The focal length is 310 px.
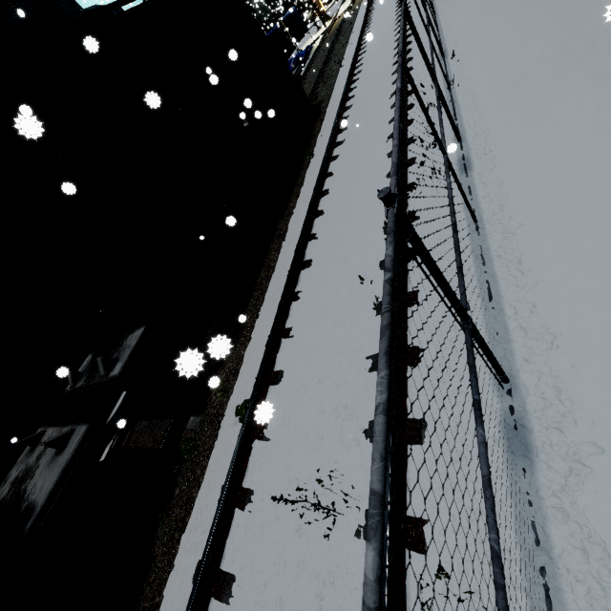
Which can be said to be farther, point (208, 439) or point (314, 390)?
point (208, 439)

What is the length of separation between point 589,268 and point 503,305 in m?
0.72

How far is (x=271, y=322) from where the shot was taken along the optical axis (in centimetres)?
545

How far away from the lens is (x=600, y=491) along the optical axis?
6.33ft

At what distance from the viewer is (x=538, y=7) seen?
632cm

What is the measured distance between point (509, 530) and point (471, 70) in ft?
25.5

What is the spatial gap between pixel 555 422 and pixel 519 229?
6.90ft

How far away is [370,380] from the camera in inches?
134

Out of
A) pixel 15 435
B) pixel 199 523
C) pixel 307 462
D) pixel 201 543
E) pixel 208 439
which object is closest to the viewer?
pixel 307 462

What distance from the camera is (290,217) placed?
797cm

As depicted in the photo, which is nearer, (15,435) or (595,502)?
(595,502)

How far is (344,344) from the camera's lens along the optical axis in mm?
3969

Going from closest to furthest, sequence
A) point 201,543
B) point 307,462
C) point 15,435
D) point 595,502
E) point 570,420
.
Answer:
point 595,502
point 570,420
point 307,462
point 201,543
point 15,435

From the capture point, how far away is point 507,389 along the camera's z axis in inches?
99.3

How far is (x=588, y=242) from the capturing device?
284 cm

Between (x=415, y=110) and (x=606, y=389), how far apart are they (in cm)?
639

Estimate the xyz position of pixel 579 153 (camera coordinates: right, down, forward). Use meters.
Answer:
(3.12, -1.73, 3.47)

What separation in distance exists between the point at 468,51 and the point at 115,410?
12.3m

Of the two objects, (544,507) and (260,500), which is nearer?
(544,507)

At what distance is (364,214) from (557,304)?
341 cm

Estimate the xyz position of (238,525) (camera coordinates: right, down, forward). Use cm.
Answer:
(-75, 245, 340)

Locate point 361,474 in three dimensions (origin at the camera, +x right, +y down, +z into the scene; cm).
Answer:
(52, 159, 286)

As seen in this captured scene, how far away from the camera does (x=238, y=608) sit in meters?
2.90
